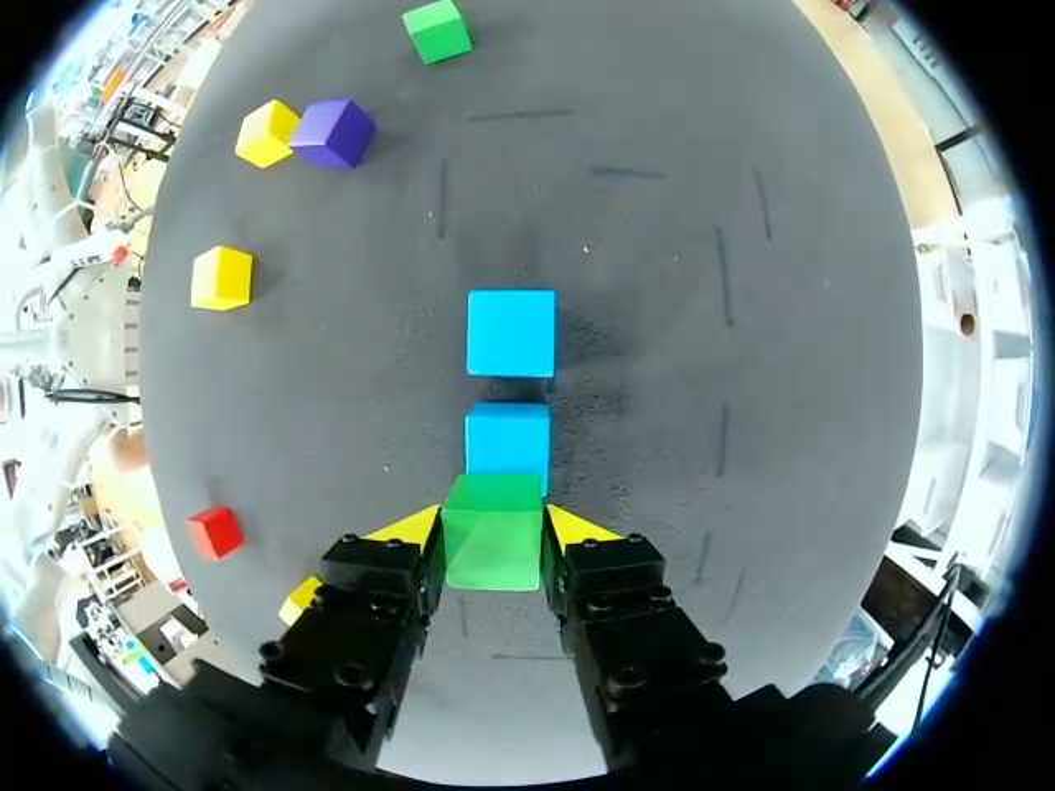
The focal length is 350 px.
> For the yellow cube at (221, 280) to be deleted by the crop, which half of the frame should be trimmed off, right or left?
Left
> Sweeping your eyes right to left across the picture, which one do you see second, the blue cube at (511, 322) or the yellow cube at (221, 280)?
The yellow cube
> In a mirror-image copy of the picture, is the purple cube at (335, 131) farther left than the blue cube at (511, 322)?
No
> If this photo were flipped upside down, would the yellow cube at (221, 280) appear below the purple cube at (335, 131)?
No
